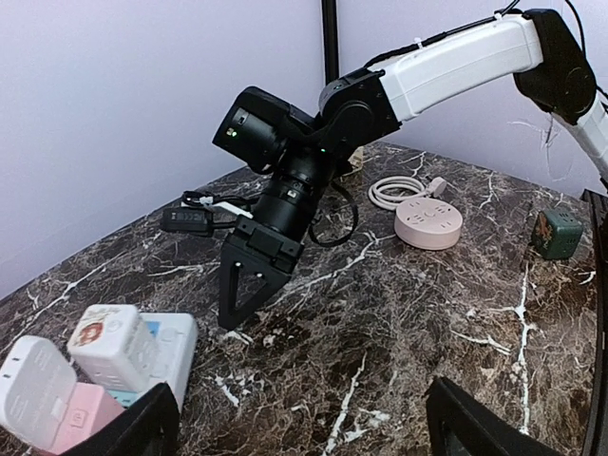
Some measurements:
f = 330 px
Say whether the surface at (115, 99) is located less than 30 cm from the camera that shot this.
No.
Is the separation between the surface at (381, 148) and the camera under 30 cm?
No.
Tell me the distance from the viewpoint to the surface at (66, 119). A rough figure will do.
Approx. 42 cm.
